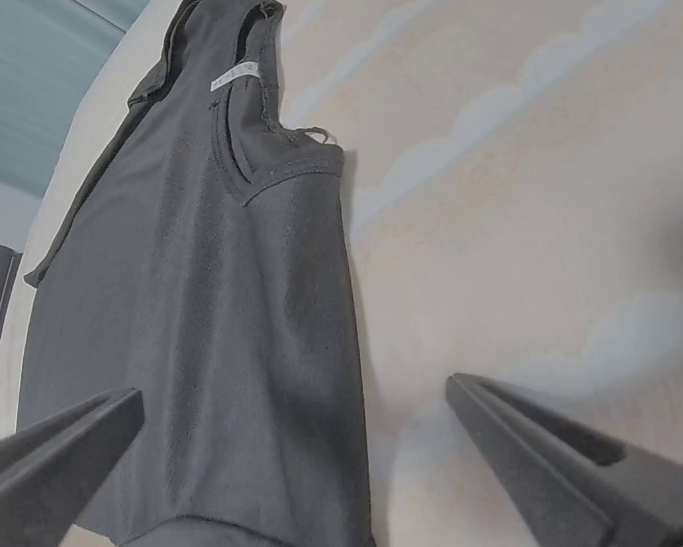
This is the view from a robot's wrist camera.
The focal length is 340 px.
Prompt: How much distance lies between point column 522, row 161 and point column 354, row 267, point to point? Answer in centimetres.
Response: 6.3 centimetres

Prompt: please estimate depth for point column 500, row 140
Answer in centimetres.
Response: 9.7 centimetres

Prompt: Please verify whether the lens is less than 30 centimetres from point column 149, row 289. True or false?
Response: True

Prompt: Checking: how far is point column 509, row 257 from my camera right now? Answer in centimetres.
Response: 9.0 centimetres

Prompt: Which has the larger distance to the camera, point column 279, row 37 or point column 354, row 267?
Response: Point column 279, row 37

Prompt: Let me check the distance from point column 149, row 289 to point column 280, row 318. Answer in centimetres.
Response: 13.0 centimetres

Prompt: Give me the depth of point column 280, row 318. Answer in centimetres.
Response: 11.4 centimetres

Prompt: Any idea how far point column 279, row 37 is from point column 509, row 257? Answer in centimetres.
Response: 20.4 centimetres

